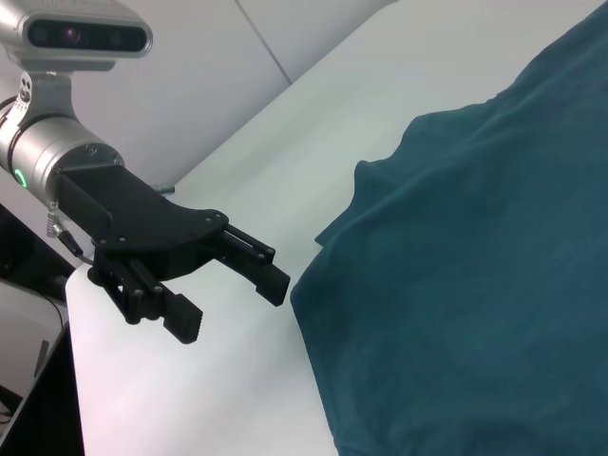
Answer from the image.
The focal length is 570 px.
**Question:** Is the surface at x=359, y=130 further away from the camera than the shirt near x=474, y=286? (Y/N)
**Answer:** Y

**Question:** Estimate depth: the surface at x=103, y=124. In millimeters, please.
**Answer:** 751 millimeters

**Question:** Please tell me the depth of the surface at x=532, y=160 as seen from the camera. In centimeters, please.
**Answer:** 41.1 centimeters

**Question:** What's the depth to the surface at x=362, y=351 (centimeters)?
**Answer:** 38.5 centimeters

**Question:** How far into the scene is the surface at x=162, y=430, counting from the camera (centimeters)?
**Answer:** 44.4 centimeters

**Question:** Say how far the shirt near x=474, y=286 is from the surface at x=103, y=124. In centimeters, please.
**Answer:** 56.2 centimeters

